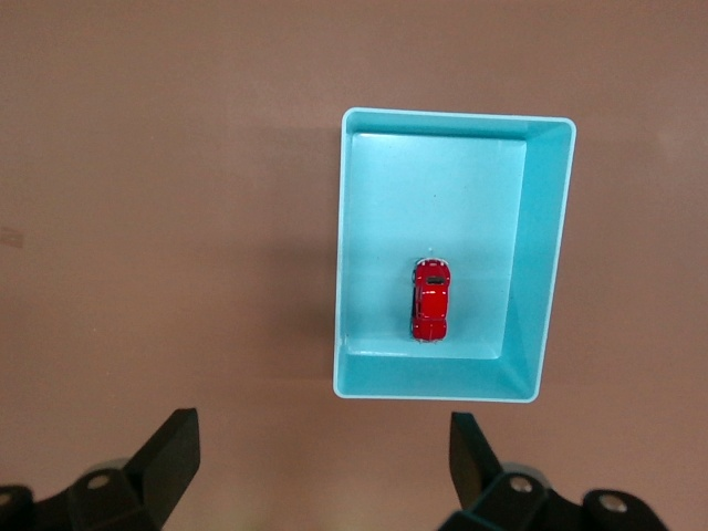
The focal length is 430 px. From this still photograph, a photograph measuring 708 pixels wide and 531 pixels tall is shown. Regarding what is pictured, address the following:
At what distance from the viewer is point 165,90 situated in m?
0.512

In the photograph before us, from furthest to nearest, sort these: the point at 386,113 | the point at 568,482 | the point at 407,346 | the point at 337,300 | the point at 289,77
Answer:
the point at 568,482 → the point at 407,346 → the point at 289,77 → the point at 337,300 → the point at 386,113

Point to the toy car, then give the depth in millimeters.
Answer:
(431,299), 505 millimeters

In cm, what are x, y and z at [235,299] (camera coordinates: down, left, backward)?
(4.2, 16.1, -56.8)

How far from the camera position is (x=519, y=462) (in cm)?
62.7

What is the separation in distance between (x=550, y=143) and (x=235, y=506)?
656 millimetres

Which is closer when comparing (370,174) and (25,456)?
(370,174)

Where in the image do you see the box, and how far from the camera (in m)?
(541, 254), 0.490 m

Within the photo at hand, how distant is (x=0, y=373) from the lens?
58.3 cm

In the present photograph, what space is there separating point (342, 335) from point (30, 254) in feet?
1.374

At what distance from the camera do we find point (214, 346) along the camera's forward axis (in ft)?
1.907

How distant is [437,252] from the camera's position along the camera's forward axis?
0.559 m

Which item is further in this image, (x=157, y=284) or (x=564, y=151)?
(x=157, y=284)

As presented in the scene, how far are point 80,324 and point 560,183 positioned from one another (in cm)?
62.4

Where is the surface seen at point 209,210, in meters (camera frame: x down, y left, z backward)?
(-0.072, 0.187, -0.543)

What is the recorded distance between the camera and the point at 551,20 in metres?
0.504

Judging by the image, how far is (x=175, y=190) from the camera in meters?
0.537

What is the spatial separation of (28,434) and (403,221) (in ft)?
1.989

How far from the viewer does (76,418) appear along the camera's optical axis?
600 millimetres
